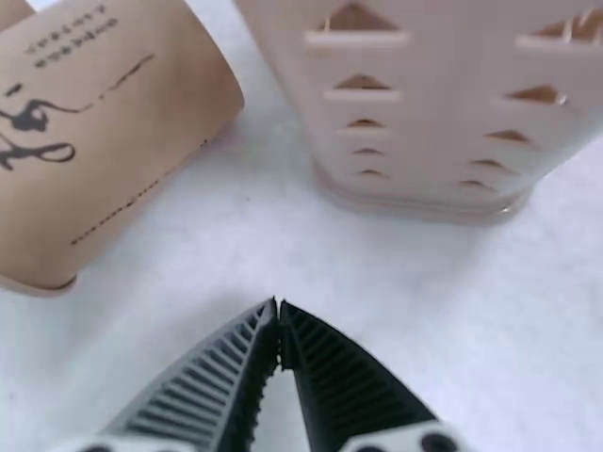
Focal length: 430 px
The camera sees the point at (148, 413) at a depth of 9 cm.
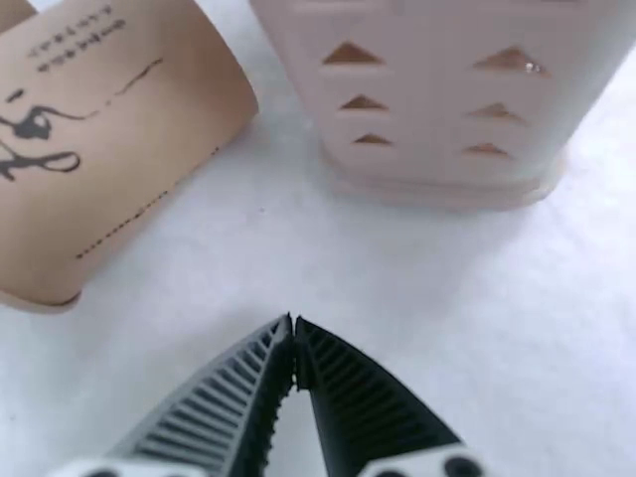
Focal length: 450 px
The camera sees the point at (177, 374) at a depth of 18 cm.
